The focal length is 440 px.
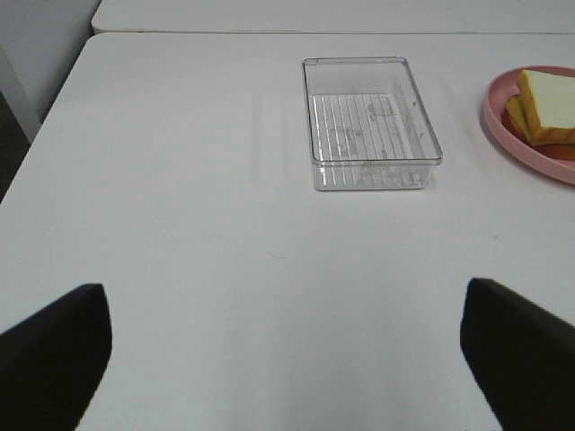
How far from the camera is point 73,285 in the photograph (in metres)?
0.397

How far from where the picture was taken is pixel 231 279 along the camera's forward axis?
403 mm

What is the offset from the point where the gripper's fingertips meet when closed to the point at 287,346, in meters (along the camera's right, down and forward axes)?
(0.001, 0.091, 0.242)

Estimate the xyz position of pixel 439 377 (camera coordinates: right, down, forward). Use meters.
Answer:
(0.120, 0.142, 0.348)

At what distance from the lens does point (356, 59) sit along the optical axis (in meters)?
0.558

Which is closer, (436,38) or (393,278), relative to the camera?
(393,278)

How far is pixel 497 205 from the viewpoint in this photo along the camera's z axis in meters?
0.469

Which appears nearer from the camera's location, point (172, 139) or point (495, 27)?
point (172, 139)

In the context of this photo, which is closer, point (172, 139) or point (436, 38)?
point (172, 139)

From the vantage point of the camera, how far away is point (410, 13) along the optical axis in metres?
0.739

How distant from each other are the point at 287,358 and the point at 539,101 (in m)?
0.407

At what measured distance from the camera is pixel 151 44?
0.666 meters

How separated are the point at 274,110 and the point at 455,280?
0.981 feet

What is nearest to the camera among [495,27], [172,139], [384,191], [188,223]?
[188,223]

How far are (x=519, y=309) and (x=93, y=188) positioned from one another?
0.455m

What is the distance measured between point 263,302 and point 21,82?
403mm

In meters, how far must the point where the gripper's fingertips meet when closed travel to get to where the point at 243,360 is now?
0.256

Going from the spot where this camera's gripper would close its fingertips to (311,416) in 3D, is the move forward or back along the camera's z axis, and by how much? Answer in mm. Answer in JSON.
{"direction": "forward", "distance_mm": 206}

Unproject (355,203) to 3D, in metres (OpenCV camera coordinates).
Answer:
(0.073, 0.008, 0.468)

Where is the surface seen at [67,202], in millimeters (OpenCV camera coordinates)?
(-225, 7, 460)

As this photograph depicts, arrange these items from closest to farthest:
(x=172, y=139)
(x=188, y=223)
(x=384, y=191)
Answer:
(x=188, y=223)
(x=384, y=191)
(x=172, y=139)

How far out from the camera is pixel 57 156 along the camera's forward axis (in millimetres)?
505

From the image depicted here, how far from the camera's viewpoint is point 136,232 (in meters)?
0.437

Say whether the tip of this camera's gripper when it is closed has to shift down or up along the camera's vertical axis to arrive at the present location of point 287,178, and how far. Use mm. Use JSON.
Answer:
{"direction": "up", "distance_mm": 51}

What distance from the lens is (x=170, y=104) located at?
1.877 feet

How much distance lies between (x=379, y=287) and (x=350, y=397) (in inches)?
3.95

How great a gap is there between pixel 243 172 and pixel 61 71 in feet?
1.104
